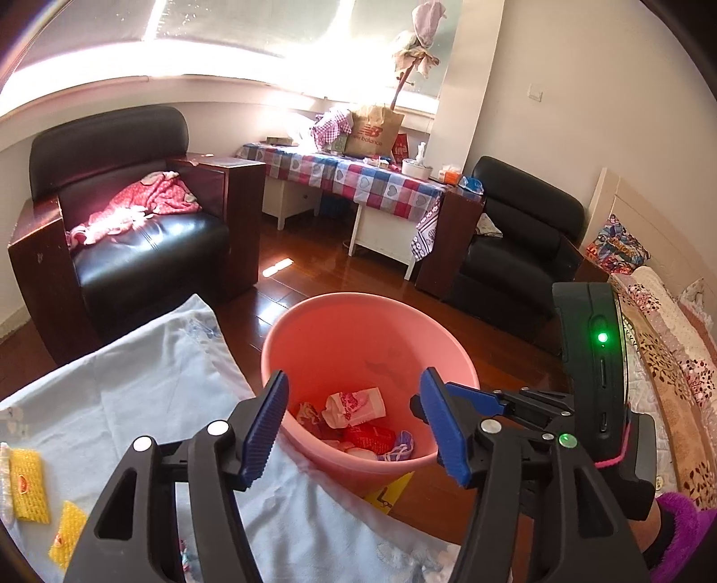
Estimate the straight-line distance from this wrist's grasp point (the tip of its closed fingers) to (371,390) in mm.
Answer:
305

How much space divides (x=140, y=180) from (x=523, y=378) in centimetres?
182.5

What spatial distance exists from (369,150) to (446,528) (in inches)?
71.43

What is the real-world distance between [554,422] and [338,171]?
4.713ft

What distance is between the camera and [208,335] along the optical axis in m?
0.280

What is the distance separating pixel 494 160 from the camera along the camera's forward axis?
1.403m

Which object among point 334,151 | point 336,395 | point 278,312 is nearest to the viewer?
point 336,395

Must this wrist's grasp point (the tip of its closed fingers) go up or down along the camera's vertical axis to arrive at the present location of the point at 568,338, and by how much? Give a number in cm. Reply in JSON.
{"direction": "up", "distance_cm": 2.1}

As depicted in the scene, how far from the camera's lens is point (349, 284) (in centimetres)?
132.7

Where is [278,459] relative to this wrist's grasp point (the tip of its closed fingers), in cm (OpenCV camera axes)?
(-6.1, 8.8, 6.0)

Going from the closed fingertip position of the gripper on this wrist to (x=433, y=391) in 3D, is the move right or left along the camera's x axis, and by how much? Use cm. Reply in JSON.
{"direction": "right", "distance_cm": 3.0}

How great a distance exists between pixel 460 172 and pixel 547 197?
57.5 centimetres

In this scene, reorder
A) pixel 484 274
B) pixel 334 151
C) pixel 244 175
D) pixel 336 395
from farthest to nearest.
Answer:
pixel 334 151, pixel 484 274, pixel 244 175, pixel 336 395

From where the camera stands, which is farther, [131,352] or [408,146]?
[408,146]

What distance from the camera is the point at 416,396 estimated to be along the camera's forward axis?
0.195 meters

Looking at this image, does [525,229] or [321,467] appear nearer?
[321,467]

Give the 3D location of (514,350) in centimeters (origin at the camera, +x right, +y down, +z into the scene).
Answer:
(76.4, 22.0, 116.5)

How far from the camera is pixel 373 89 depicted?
1.575m

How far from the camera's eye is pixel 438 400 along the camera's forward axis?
0.301 ft

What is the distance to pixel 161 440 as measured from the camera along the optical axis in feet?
0.584

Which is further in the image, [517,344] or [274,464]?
[517,344]

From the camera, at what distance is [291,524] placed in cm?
15.5

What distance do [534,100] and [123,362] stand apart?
221.8cm

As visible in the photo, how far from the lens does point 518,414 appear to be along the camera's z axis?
0.167m

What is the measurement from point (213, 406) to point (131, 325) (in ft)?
2.219

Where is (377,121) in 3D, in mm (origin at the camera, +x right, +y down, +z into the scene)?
(133, -1111, 1408)

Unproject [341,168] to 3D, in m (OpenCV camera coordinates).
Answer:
(-0.077, -0.705, 1.305)
